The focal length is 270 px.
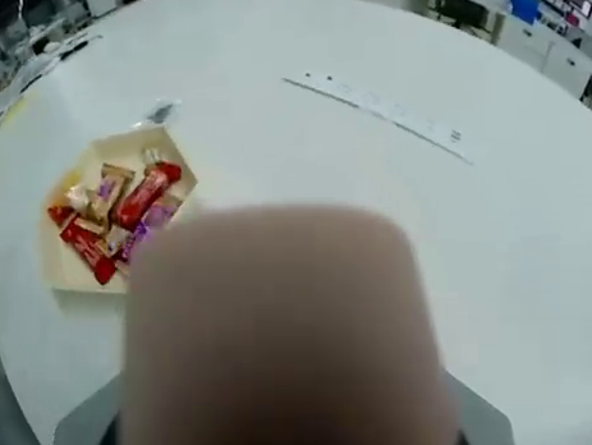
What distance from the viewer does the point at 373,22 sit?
0.512 m

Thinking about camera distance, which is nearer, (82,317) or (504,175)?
(82,317)

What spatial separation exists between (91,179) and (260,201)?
221mm

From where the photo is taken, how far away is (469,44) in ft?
1.573

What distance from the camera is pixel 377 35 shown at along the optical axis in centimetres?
46.4

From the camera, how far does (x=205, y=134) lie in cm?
30.3

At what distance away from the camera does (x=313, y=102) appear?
32.8 cm

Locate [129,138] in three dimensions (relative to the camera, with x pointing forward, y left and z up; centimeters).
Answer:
(26.8, 19.7, 9.6)

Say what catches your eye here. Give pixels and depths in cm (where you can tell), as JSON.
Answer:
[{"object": "small wrapper", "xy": [161, 111], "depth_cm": 31.8}, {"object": "flat white power strip", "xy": [376, 110], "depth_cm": 31.8}, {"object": "tray", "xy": [59, 275], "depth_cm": 19.4}, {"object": "blurred pinkish mass", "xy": [280, 354]}]

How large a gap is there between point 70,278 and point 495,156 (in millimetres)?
510

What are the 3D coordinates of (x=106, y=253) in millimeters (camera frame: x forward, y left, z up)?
(201, 169, -33)

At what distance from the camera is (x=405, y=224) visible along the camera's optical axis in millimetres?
235

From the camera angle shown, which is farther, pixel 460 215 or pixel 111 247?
pixel 460 215

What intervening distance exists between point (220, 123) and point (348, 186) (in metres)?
0.178

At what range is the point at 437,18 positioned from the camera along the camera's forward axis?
6.726ft

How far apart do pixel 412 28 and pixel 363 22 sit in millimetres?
128

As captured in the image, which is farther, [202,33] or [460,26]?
[460,26]

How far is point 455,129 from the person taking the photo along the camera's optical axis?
0.301 meters
